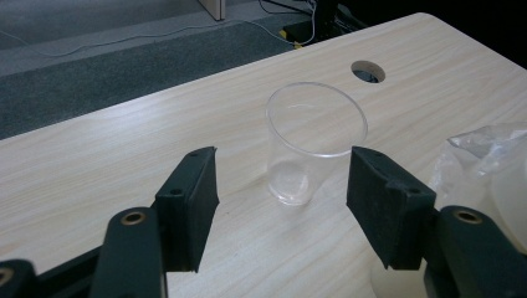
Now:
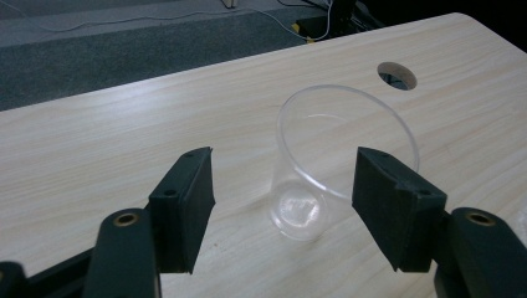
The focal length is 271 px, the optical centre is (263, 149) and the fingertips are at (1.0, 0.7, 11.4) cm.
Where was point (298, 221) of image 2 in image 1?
[292, 192]
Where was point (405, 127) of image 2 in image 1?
[364, 116]
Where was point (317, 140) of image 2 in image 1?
[301, 126]
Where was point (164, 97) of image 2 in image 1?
[164, 108]
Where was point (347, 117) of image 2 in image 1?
[324, 108]
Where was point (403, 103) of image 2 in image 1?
[373, 94]
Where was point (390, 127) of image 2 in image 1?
[358, 116]
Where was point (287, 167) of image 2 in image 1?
[279, 151]
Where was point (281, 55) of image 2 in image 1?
[270, 61]
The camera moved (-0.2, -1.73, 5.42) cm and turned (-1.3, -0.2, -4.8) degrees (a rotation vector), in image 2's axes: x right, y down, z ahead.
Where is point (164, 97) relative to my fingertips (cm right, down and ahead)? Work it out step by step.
Same point in image 1: (164, 108)
Lens distortion: small
Corrected for the turn = (164, 108) rotated by (1.3, 0.2, 4.8) degrees = (169, 94)
Disparity in x = 169 - 164 = 5 px, too small to triangulate
Depth by eye: about 25.0 cm
Right of the camera = (x - centre x) * depth / focal length = (164 - 263) * 25.0 / 271 = -9.1 cm
Down from the camera = (y - centre y) * depth / focal length = (97 - 149) * 25.0 / 271 = -4.8 cm
From the fingertips = (right, down, depth) - fingertips = (-9.1, -4.8, 25.0) - (1.0, 0.7, 11.4) = (-10.1, -5.5, 13.6) cm
Between the fingers? no
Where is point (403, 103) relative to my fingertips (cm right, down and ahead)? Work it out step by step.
Same point in image 1: (373, 94)
Lens distortion: small
Corrected for the turn = (373, 94) rotated by (1.3, 0.2, 4.8) degrees = (379, 97)
Disparity in x = 379 - 403 = -24 px
Pixels from centre = 379 - 263 = 116 px
Depth = (focal length * move right - pixels from centre * move ahead) / disparity = (271 * (-0.2) - 116 * 5.42) / (-24) = (-54.2 - 628.72) / (-24) = -682.92 / (-24) = 28.5 cm
Right of the camera = (x - centre x) * depth / focal length = (403 - 263) * 28.5 / 271 = 14.7 cm
Down from the camera = (y - centre y) * depth / focal length = (103 - 149) * 28.5 / 271 = -4.8 cm
From the fingertips = (right, down, depth) - fingertips = (14.7, -4.8, 28.5) - (1.0, 0.7, 11.4) = (13.7, -5.5, 17.1) cm
Between the fingers? no
